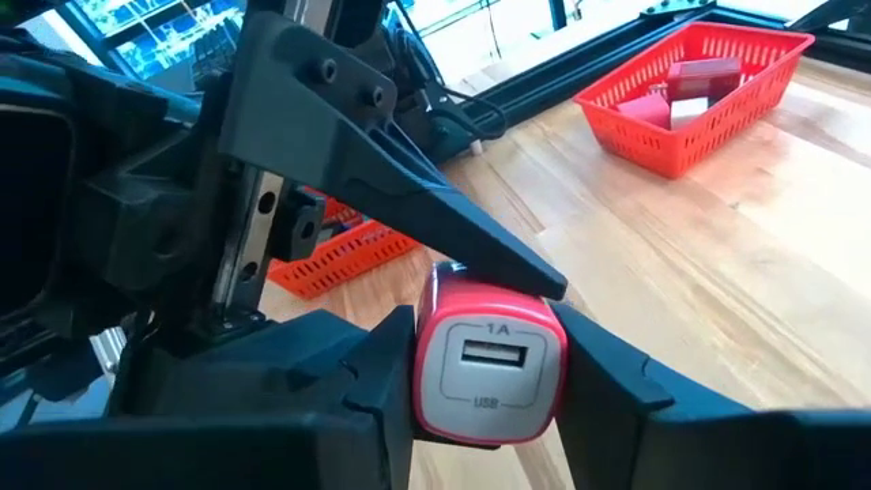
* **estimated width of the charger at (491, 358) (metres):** 0.029
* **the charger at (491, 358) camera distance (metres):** 0.086
